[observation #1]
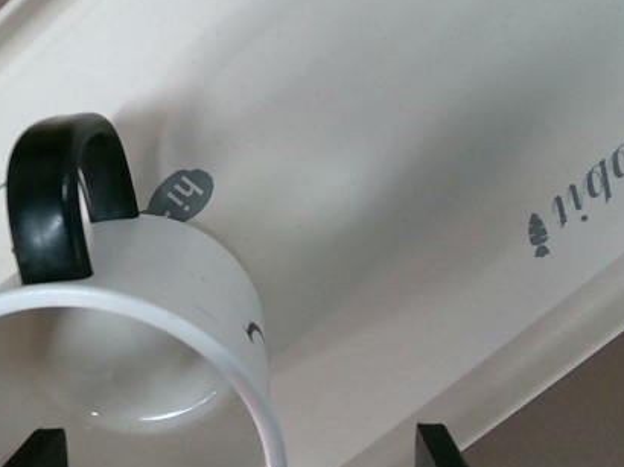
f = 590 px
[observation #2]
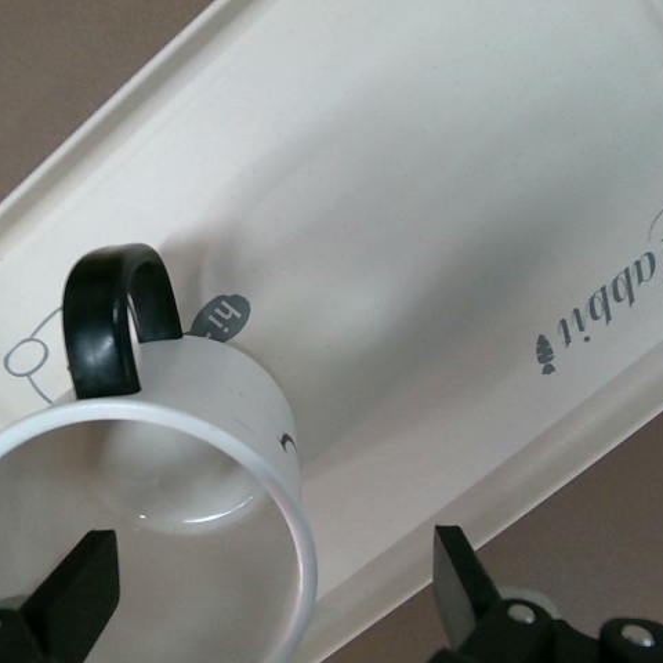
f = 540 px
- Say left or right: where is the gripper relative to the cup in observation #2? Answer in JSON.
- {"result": "right"}
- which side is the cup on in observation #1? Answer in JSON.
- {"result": "left"}
